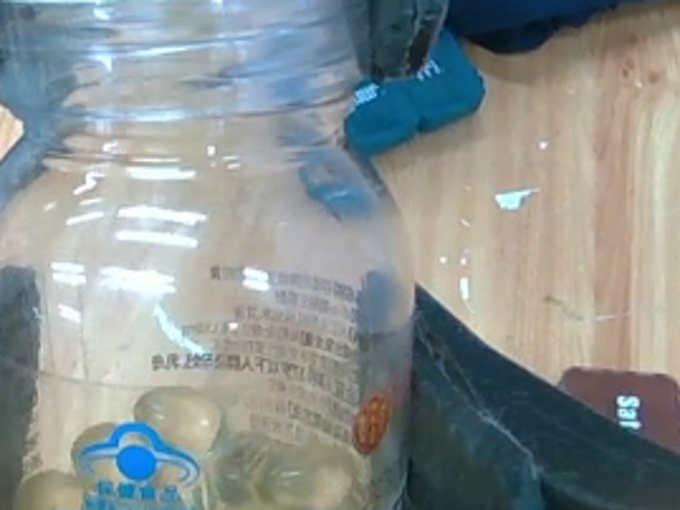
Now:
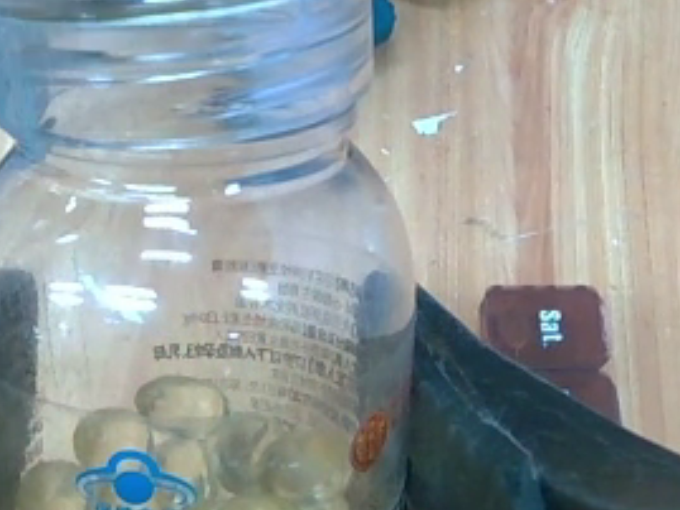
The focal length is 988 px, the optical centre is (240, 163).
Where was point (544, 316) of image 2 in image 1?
[622, 402]
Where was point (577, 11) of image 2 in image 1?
[664, 96]
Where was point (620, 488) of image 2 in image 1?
on the gripper
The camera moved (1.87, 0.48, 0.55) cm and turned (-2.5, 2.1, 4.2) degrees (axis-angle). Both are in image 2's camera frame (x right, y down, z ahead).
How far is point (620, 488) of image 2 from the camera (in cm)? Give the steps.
Match in image 1: it moves with the camera, so can't triangulate
Depth ~ 6.8 cm
